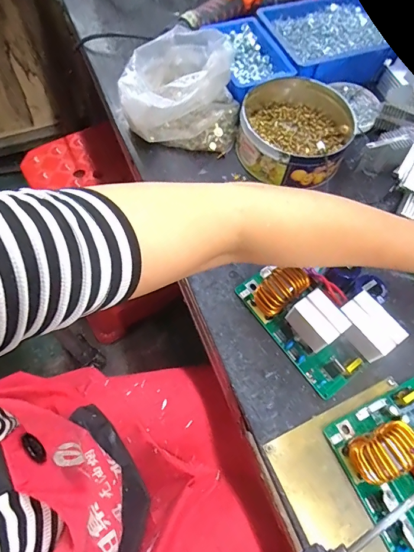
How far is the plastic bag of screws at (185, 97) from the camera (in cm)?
48.4
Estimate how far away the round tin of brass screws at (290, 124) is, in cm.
50.0
